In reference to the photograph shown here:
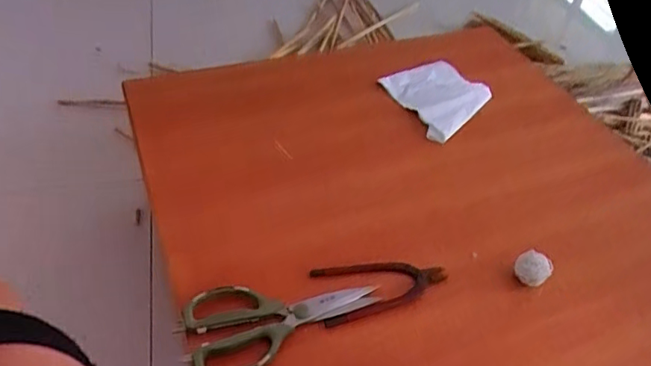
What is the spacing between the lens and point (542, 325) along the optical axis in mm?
595

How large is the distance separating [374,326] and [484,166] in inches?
12.11

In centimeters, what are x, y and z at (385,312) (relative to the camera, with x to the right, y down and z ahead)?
(6.4, 13.7, 58.4)

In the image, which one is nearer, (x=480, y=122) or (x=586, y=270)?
(x=586, y=270)

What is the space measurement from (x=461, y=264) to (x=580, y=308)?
13.8cm

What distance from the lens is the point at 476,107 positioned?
84.7 centimetres

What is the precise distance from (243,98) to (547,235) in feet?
1.535

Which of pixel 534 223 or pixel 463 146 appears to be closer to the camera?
pixel 534 223

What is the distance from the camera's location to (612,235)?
69.9 centimetres

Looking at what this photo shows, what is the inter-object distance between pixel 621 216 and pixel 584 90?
2.234 feet

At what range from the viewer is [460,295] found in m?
0.612

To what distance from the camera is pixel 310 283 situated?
0.621 metres

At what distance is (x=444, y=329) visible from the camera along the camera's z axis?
57.6 centimetres

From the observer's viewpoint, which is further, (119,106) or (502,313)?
(119,106)

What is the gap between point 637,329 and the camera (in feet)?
1.977

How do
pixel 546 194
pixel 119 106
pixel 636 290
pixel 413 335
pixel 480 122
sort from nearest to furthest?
pixel 413 335, pixel 636 290, pixel 546 194, pixel 480 122, pixel 119 106

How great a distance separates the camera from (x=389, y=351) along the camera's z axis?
54.9 centimetres

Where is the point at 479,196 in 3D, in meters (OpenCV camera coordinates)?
(0.200, 0.017, 0.717)

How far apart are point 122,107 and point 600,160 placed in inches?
31.88

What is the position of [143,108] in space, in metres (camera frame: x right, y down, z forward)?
(-0.234, -0.096, 0.711)

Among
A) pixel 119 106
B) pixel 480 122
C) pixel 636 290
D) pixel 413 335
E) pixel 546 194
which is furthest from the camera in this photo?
pixel 119 106

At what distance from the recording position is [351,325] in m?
0.569

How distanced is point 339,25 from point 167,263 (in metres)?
1.000
